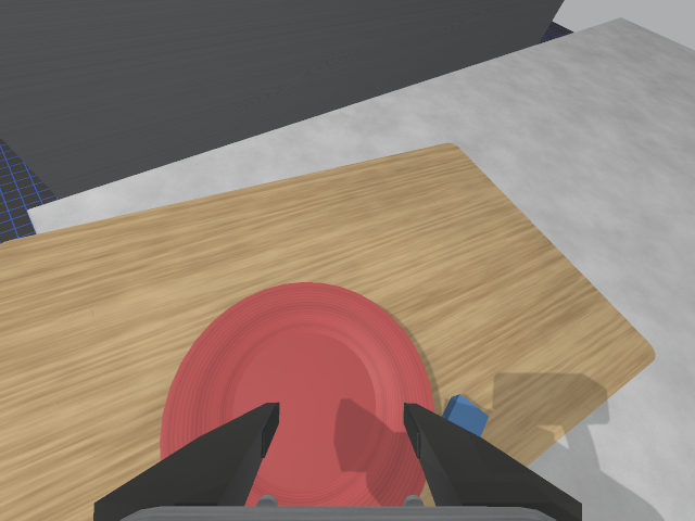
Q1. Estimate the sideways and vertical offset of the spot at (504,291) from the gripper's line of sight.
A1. 5.8 inches to the right / 1.9 inches up

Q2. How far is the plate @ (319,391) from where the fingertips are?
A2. 2.4 inches

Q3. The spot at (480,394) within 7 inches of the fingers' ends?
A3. yes

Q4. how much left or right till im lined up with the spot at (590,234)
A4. 10.8 inches to the right

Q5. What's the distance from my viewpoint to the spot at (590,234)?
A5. 12.9 inches

